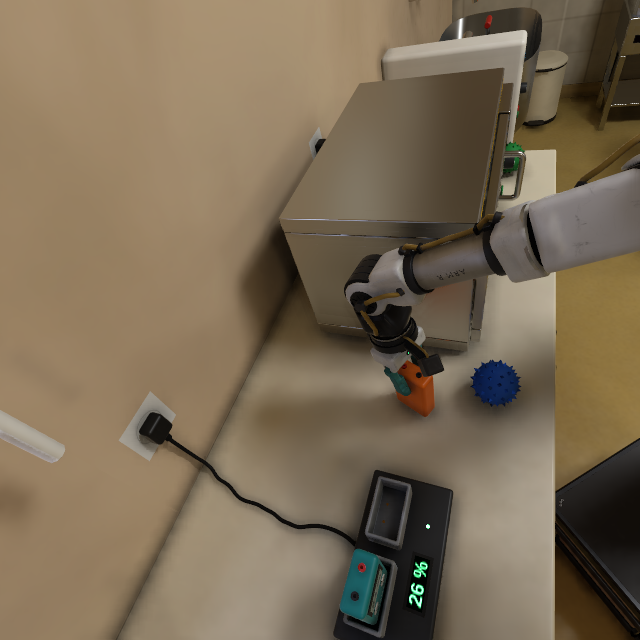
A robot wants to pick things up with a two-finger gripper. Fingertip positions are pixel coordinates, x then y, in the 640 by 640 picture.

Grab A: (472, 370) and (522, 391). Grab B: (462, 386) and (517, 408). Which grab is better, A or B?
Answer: A

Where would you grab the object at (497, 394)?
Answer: [[466, 376], [526, 389]]

